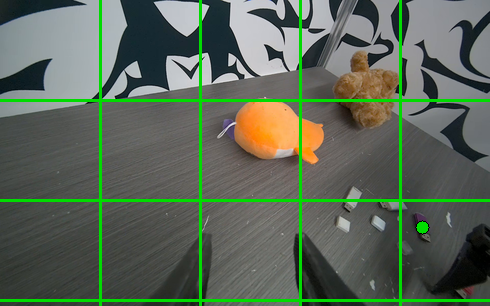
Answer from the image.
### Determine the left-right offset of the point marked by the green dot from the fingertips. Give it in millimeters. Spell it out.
right by three hundred millimetres

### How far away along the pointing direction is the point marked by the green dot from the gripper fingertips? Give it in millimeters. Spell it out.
one hundred forty-four millimetres

